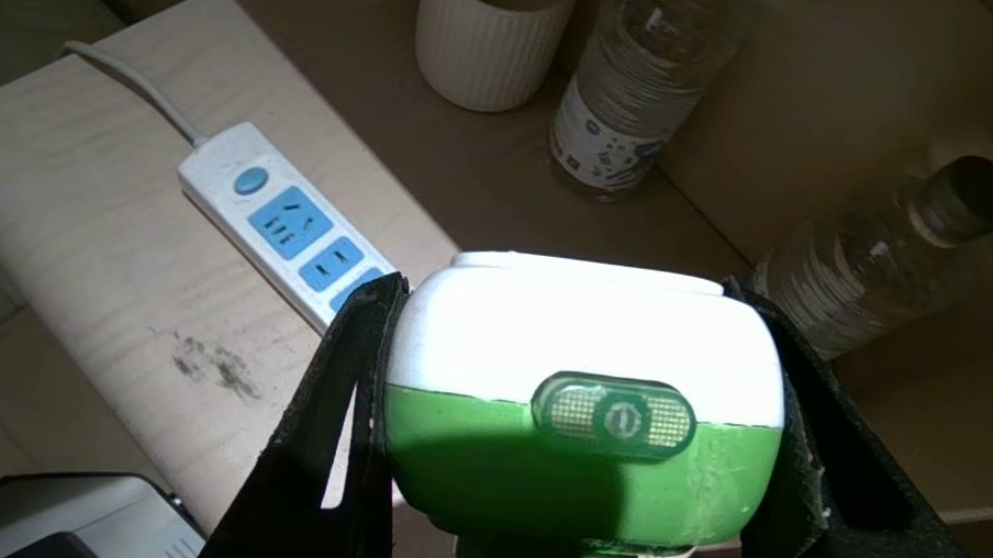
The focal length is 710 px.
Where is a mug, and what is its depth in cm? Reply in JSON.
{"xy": [487, 10], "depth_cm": 39.3}
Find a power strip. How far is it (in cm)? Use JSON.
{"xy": [278, 219], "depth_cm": 39.1}
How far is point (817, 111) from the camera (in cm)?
35.9
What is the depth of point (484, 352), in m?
0.078
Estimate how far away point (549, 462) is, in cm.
7.5
